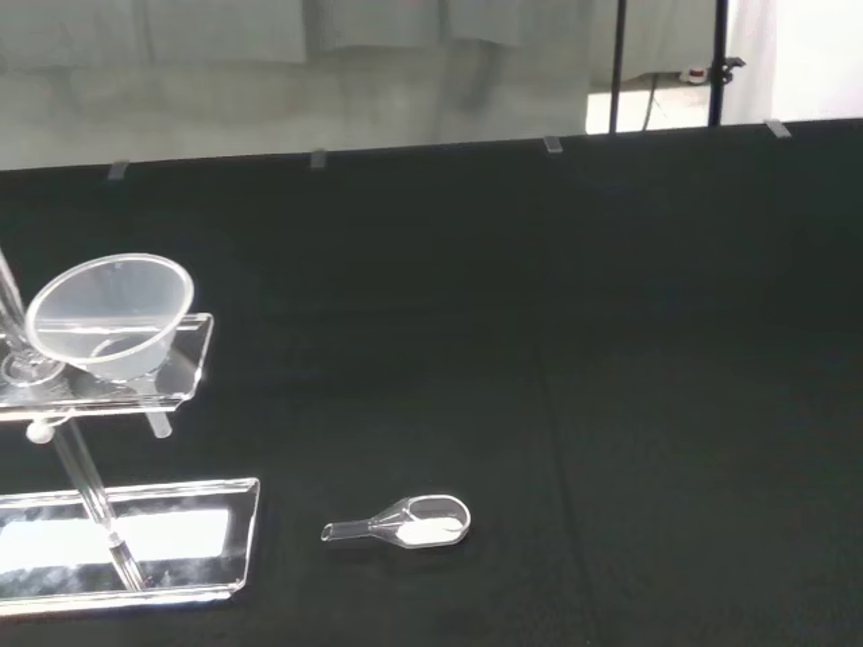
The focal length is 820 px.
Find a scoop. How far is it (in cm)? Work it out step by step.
Position in the image: (405, 523)
Endpoints: (323, 531), (471, 517)
Apparent span = √((471 − 323)² + (531 − 517)²) = 149 px
Actual span ≈ 10.7 cm
Depth = focal length × actual span ÷ apparent span = 820 × 10.7 ÷ 149 = 58.9 cm
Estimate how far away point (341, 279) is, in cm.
83.7
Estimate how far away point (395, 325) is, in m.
0.778
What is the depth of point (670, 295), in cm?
79.8
